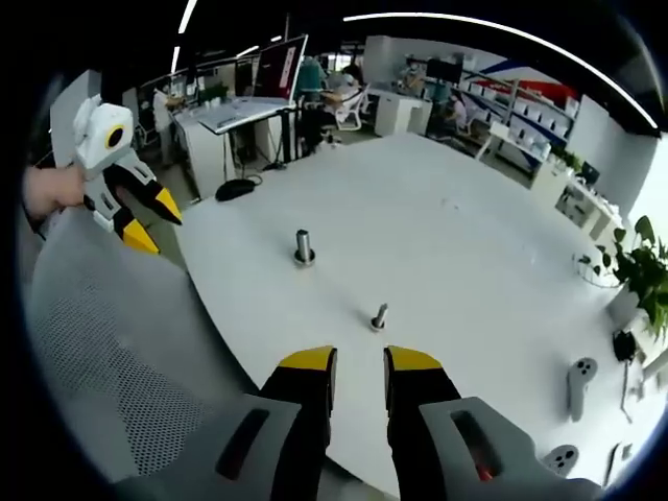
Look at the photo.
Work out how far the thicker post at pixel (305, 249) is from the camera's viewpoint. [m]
roughly 0.346 m

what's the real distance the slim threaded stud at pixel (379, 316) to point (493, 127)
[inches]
roughly 118.9 in

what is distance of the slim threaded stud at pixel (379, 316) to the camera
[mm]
roughly 288 mm

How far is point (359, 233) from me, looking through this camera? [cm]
roughly 43.9 cm

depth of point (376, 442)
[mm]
roughly 189 mm

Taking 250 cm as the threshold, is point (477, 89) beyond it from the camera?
yes

